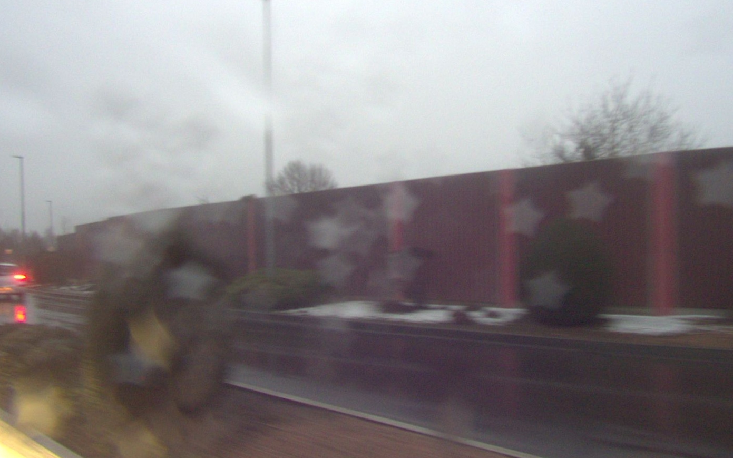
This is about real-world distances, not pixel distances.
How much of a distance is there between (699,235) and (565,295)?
2915 millimetres

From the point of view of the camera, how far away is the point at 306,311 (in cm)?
1227

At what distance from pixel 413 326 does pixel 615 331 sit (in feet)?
10.9

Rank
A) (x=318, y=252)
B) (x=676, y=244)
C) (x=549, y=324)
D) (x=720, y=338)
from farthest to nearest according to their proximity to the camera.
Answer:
1. (x=318, y=252)
2. (x=676, y=244)
3. (x=549, y=324)
4. (x=720, y=338)

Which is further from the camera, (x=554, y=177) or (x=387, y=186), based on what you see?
(x=387, y=186)

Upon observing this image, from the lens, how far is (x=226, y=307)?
182 inches

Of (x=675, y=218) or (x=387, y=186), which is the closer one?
(x=675, y=218)

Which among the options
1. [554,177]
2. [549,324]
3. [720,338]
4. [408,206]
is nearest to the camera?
[720,338]

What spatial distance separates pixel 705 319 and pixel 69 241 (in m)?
32.1

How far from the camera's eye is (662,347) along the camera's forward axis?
23.9ft

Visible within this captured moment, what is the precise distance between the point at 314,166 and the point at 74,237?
137 feet

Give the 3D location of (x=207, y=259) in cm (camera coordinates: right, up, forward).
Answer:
(-139, -26, 458)

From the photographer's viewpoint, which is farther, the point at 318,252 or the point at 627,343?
the point at 318,252

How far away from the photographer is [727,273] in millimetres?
9126

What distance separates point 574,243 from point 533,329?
1.55 m

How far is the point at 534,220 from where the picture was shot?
11043mm

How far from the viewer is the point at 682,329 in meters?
7.70

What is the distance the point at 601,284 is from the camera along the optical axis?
858cm

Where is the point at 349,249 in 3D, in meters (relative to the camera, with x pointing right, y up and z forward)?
(-0.45, -0.53, 14.30)

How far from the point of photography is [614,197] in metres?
10.1

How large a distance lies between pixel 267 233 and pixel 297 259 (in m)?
1.64

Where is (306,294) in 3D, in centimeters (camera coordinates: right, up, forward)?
(-148, -159, 1298)

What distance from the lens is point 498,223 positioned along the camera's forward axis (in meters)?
11.5
